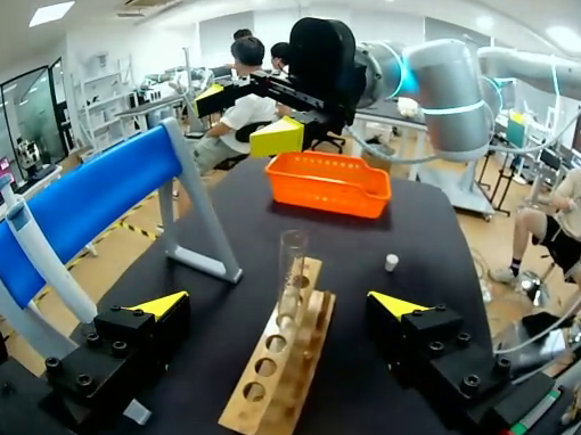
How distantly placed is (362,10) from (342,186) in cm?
514.5

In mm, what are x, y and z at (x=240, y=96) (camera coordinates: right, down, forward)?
(-52, -130, 232)

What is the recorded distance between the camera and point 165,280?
0.390m

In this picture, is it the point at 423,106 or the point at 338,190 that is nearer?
the point at 423,106

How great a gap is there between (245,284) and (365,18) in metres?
5.352

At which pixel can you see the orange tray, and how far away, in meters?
(329,182), 0.513 meters

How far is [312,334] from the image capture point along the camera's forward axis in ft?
0.966

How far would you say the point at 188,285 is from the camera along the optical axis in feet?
1.271

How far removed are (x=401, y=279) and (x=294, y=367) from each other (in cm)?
25.3

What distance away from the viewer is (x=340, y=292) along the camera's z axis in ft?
1.266

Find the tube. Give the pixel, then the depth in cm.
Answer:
(289,270), 19.3 cm

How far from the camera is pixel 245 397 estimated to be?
0.179 m

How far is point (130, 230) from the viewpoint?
1.668 m

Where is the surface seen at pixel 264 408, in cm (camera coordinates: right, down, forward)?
(-2.0, 17.4, 16.9)

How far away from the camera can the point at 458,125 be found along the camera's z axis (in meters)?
0.240

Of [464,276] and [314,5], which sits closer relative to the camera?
[464,276]

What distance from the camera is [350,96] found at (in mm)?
241

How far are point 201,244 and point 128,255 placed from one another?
4.550ft

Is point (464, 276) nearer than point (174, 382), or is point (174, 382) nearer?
point (174, 382)
